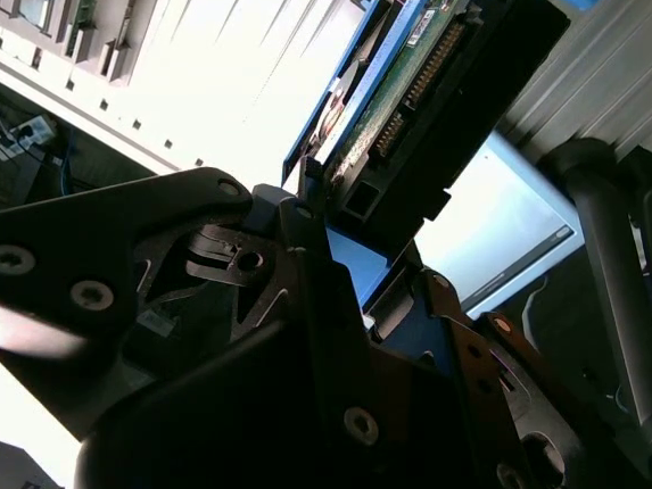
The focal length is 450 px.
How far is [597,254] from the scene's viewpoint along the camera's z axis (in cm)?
43.9

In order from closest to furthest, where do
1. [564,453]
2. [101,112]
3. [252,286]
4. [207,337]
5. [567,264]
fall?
1. [564,453]
2. [252,286]
3. [101,112]
4. [567,264]
5. [207,337]

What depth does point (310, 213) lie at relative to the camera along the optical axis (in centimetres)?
12.2

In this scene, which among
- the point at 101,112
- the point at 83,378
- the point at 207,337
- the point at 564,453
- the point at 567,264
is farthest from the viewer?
the point at 207,337

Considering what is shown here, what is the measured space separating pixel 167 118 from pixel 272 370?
0.472m

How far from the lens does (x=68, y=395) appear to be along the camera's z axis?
6.5 cm

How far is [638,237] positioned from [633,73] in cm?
32.0

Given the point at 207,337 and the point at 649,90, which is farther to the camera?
the point at 207,337

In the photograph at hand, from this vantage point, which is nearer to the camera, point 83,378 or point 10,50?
point 83,378

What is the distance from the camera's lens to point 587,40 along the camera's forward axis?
42.4 centimetres

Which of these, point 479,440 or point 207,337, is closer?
point 479,440

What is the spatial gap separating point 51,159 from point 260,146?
1.209 meters

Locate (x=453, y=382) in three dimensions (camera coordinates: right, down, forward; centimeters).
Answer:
(2.6, 2.8, 9.3)

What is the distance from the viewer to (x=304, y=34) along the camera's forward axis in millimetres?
435

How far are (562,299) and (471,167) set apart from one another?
1306 mm

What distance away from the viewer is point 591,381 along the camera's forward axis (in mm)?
1742

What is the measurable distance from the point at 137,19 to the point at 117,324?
457 mm

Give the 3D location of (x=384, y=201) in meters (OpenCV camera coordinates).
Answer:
(0.018, -0.013, 0.138)

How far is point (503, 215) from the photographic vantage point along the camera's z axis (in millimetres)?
493

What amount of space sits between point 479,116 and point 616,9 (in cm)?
39.7

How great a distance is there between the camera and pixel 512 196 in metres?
0.481

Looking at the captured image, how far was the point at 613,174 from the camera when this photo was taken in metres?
0.464

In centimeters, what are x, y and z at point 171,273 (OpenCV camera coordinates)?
(-3.7, 0.7, 10.8)
